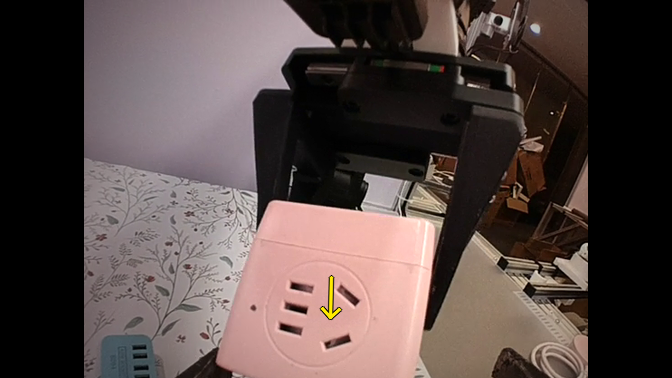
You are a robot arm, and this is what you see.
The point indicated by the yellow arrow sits 3 cm from the gripper's fingertips.
